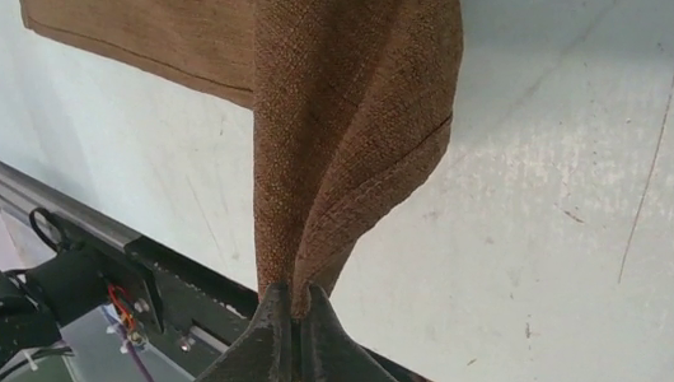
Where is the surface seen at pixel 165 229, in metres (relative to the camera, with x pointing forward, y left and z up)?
(0.411, 0.131, -0.030)

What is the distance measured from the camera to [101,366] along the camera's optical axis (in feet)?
2.30

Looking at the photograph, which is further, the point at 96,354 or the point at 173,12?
the point at 96,354

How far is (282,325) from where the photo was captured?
11.0 centimetres

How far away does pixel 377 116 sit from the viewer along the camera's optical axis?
15.9 centimetres

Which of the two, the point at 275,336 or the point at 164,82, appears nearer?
the point at 275,336

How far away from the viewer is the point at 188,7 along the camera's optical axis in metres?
0.28

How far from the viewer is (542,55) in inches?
7.10

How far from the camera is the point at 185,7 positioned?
0.923 feet

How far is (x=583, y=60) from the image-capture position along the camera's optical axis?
173mm

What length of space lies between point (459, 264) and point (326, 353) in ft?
0.50

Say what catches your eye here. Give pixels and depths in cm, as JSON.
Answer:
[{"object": "fabric", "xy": [343, 92], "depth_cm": 15.9}]

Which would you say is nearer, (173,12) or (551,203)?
(551,203)

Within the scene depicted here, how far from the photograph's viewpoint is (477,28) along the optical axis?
0.19m

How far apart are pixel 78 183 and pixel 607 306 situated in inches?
17.72

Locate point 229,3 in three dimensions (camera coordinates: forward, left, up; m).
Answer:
(0.260, 0.051, 0.087)

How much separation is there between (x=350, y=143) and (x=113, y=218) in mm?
371

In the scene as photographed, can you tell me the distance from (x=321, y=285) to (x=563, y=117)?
9.9 cm
